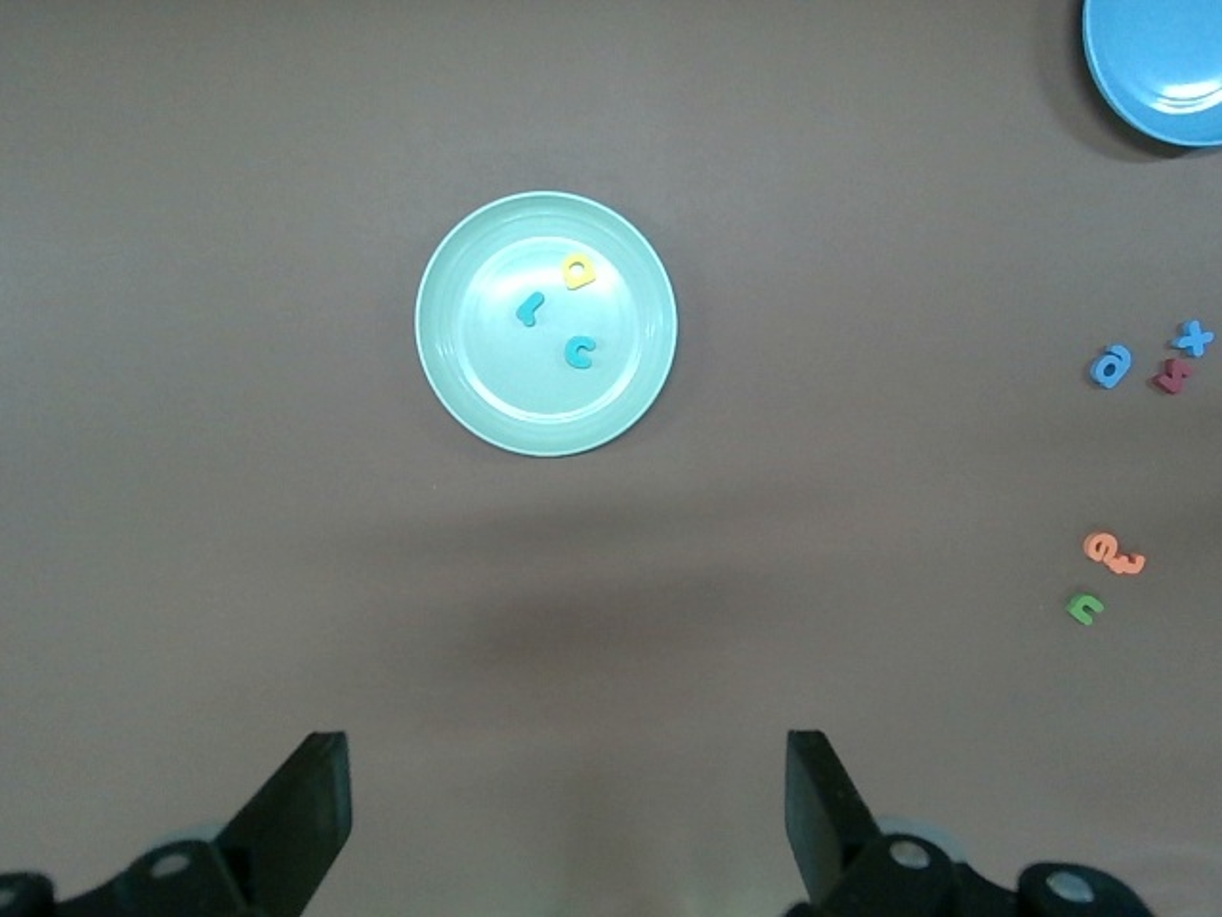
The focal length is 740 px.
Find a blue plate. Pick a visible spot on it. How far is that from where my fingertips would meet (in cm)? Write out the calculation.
Where the fingertips would meet: pixel (570, 746), depth ≈ 16.4 cm
Blue plate: pixel (545, 358), depth ≈ 58.1 cm
Ahead = object depth − fingertip depth = 58.1 − 16.4 = 41.7 cm
Right of the fingertips ≈ -4.6 cm
Down from the fingertips ≈ -14.7 cm
Total distance = √(ahead² + right² + down²) = √(41.7² + (-4.6)² + (-14.7)²) = 44.5 cm
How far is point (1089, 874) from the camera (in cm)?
9.5
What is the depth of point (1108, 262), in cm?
59.7
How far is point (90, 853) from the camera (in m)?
0.643
